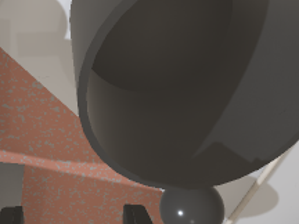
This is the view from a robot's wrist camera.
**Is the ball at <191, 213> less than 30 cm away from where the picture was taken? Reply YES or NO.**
YES.

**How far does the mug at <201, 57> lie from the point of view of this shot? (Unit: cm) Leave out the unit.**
20.1

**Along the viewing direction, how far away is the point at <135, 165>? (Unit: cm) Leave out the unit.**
13.9

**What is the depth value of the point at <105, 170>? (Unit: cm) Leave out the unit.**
23.3

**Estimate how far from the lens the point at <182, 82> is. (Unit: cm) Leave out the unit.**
20.6

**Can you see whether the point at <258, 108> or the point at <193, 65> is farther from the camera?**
point at <193, 65>

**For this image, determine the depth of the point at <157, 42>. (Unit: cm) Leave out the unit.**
19.0

